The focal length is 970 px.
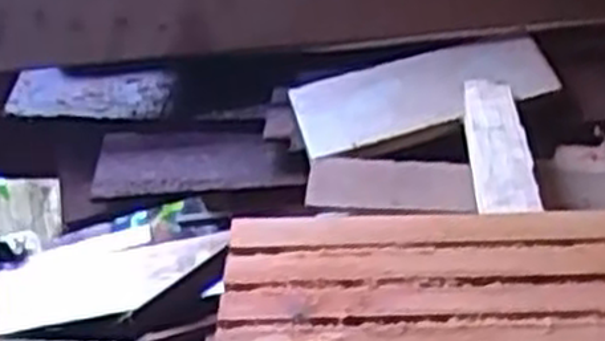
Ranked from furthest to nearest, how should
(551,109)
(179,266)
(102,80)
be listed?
(179,266), (102,80), (551,109)

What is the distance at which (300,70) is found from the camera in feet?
3.15

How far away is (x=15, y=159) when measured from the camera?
1.34 metres

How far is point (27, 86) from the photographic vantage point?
3.382 feet

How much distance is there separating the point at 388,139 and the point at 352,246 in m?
0.29

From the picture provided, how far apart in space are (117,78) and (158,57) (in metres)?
0.05

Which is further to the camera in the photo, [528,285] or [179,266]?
[179,266]

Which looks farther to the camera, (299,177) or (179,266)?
(179,266)

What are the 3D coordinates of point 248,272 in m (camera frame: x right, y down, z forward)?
(-0.033, 0.063, 0.601)

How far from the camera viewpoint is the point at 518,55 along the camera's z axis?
3.054 feet

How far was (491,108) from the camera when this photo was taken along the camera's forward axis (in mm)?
822

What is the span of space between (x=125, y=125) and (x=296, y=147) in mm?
188

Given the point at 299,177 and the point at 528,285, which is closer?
the point at 528,285

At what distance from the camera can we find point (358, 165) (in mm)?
830

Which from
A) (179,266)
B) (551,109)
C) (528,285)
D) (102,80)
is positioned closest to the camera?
(528,285)

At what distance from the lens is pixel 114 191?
962 mm

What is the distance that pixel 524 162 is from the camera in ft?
2.50

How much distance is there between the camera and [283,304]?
57.9 centimetres

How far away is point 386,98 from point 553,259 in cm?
35.1

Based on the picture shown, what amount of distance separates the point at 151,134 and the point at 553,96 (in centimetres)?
40.2

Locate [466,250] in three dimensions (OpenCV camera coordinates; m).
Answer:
(0.104, 0.050, 0.602)

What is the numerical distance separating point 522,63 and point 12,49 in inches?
19.59

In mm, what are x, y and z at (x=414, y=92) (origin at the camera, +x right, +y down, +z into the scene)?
(106, -74, 909)
